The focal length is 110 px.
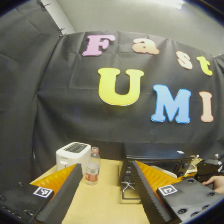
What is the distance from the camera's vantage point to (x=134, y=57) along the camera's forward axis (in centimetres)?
84.3

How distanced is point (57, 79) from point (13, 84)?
40.0 cm

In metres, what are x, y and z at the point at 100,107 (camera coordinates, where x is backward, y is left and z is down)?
(-0.791, 0.082, -0.040)

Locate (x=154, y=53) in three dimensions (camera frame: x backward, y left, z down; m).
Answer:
(-0.833, -0.416, -0.623)

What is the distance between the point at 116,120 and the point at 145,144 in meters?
0.29

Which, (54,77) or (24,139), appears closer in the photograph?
(24,139)

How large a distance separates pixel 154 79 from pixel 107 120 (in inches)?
21.25

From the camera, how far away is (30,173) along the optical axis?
563 millimetres

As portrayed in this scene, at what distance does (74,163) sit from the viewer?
1.355 feet

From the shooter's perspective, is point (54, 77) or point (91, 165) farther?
point (54, 77)

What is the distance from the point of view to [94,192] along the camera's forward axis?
0.35 m

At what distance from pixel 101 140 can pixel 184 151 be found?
580 mm

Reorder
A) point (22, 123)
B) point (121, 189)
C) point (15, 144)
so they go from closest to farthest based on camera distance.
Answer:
point (121, 189) → point (15, 144) → point (22, 123)

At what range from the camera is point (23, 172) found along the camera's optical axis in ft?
1.61

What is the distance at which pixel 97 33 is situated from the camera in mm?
914

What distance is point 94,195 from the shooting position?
330mm

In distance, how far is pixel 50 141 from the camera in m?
0.77
